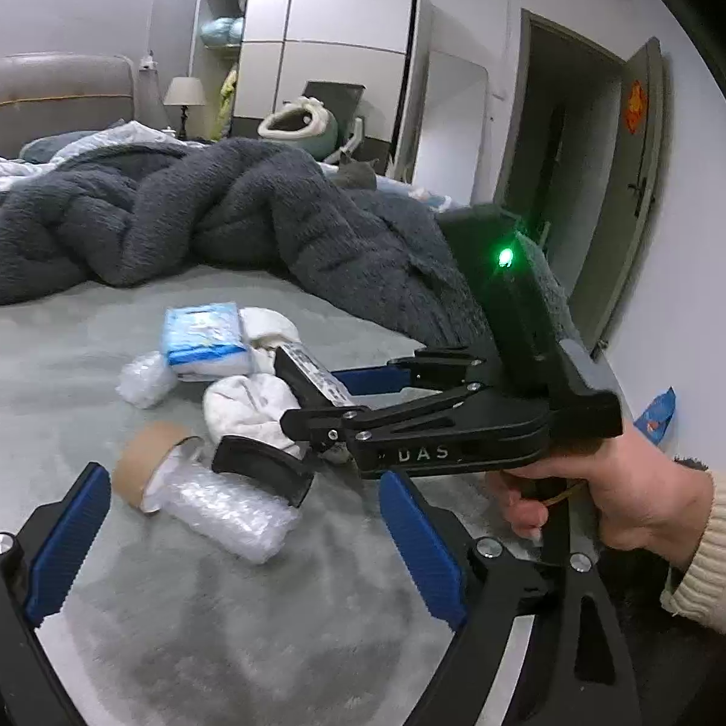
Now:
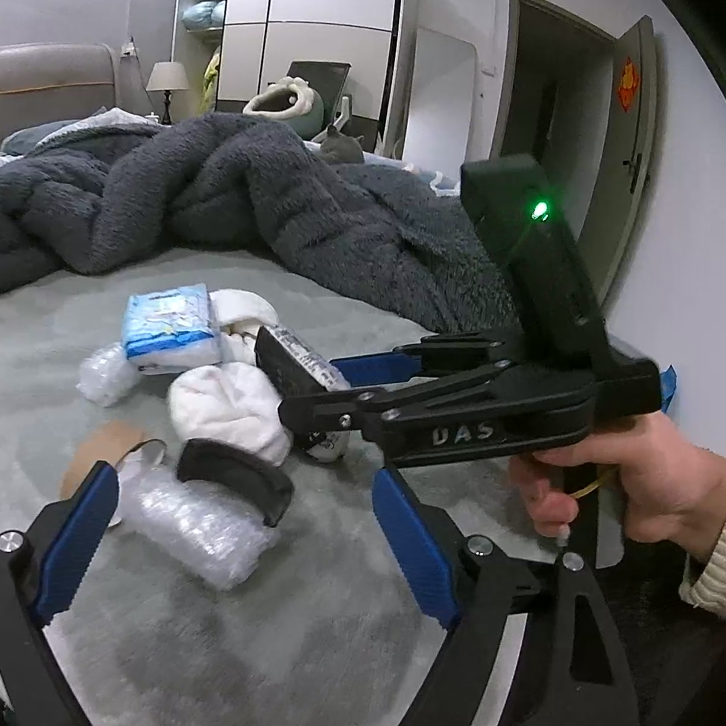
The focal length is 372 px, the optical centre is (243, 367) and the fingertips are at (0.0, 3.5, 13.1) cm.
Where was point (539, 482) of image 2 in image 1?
[510, 492]
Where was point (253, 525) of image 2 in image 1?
[281, 506]
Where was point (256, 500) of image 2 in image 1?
[280, 488]
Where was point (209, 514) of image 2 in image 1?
[243, 498]
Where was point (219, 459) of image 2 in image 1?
[247, 454]
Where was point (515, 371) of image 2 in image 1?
[483, 394]
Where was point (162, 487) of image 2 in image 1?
[199, 478]
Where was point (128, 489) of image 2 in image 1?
[169, 481]
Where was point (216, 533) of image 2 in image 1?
[251, 513]
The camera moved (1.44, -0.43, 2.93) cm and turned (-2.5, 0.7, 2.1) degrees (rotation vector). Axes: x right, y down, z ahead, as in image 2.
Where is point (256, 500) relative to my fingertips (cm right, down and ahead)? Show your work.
Same point in image 1: (280, 488)
Lens distortion: small
Corrected for the turn = (280, 488) rotated by (2.5, -0.7, -2.1) degrees = (279, 469)
Disparity in y = 469 - 500 = -31 px
Pixels from centre = 469 - 367 = 102 px
Depth = (focal length * move down - pixels from centre * move ahead) / disparity = (372 * (-0.43) - 102 * 2.93) / (-31) = (-159.96 - 298.86) / (-31) = -458.82 / (-31) = 14.8 cm
Right of the camera: about 0.6 cm
Down from the camera: about 5.6 cm
Offset = (right, down, depth) - fingertips = (0.6, 5.6, 14.8) - (0.0, 3.5, 13.1) = (0.6, 2.1, 1.7) cm
Between the fingers? no
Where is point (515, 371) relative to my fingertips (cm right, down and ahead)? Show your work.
Same point in image 1: (483, 394)
Lens distortion: too large to triangulate
Estimated depth: about 11.3 cm
Right of the camera: about 10.3 cm
Down from the camera: about 0.1 cm
Offset = (right, down, depth) - fingertips = (10.3, 0.1, 11.3) - (0.0, 3.5, 13.1) = (10.3, -3.4, -1.8) cm
Between the fingers? no
